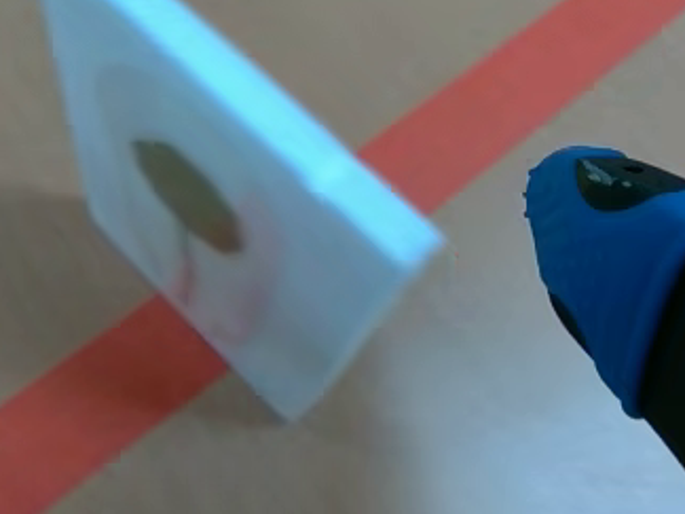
Compute the depth of the card seen at (216, 182) in camera coordinates. Reply in plain English.
The card seen at (216, 182) is at a depth of 3.9 inches.
Guess how far the spot at pixel (529, 447) is from the lens. Reply in plain English.
The spot at pixel (529, 447) lies at roughly 6.7 inches from the camera.
Which is closer to the camera if you compare the spot at pixel (633, 411) and the spot at pixel (13, 309)? Reply in plain English.
Between the spot at pixel (633, 411) and the spot at pixel (13, 309), the one closer to the camera is the spot at pixel (633, 411).
Can you see whether the spot at pixel (140, 51) or the spot at pixel (510, 373) is farther from the camera? Reply in plain English.
Measured from the camera, the farther of the spot at pixel (140, 51) and the spot at pixel (510, 373) is the spot at pixel (510, 373).
I'd like the distance from the camera to the spot at pixel (421, 314). Reply in plain English.
The camera depth at the spot at pixel (421, 314) is 6.8 inches.
Does the spot at pixel (519, 489) sit beyond the 3 inches mark from the camera? (yes/no)
yes
